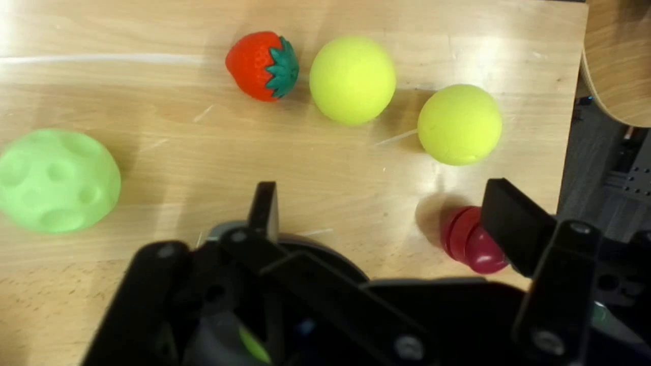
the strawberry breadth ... 4.3 centimeters
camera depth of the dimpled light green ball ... 20.4 centimeters
